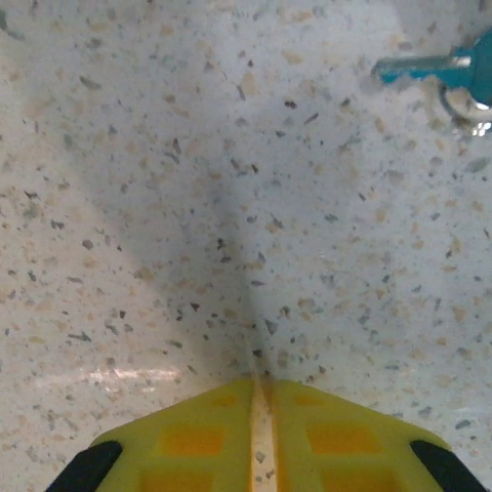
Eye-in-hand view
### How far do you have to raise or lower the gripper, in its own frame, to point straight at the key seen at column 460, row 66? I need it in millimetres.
70 millimetres up

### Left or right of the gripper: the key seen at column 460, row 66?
Right

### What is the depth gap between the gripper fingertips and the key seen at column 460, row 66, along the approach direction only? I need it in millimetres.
14 millimetres

